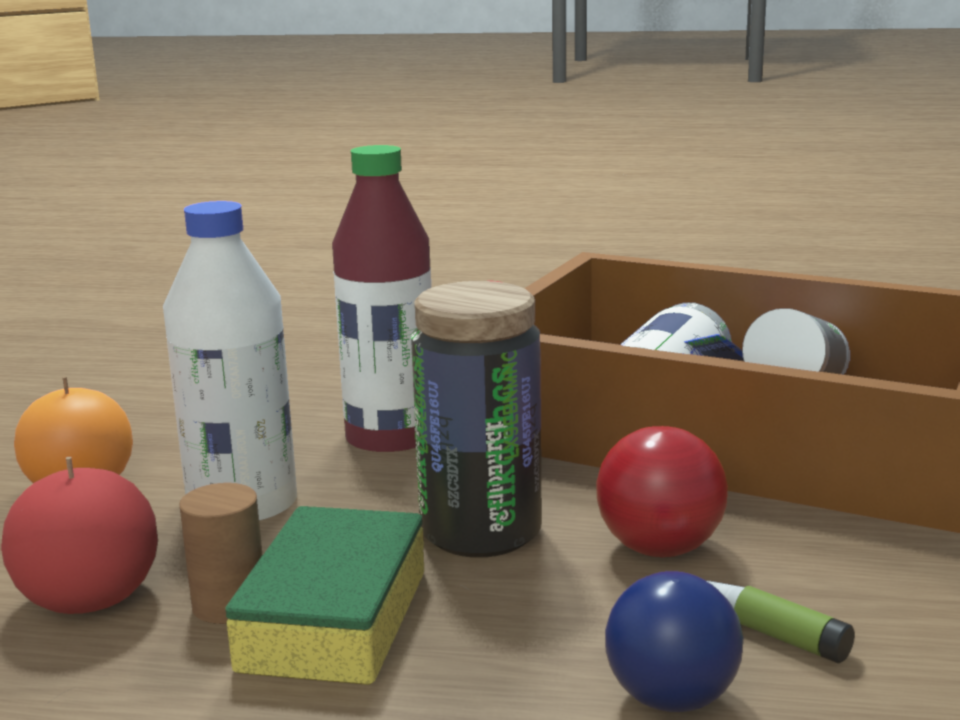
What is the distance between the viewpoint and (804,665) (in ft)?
1.771

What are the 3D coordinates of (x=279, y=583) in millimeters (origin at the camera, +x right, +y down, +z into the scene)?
(-90, 100, 552)

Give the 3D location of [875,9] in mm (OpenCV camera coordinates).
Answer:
(1067, -946, 3317)

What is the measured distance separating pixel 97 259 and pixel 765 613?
876mm

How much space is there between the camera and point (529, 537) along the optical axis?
641mm

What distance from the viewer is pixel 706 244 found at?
1.225 m

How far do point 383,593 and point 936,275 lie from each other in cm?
74.1

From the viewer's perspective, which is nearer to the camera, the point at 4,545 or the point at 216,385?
the point at 4,545

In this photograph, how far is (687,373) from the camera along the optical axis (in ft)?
2.271

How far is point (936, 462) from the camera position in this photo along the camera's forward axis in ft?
2.110

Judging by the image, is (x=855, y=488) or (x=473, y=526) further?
(x=855, y=488)

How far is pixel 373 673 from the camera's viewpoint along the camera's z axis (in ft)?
1.745

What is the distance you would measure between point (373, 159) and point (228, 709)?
335 millimetres

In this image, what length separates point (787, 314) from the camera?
2.345 ft

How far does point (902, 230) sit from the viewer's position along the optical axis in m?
1.258

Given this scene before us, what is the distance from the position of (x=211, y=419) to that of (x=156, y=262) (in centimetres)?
59.6

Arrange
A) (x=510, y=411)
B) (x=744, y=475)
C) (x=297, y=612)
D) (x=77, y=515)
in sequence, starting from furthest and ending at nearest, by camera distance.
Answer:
(x=744, y=475)
(x=510, y=411)
(x=77, y=515)
(x=297, y=612)
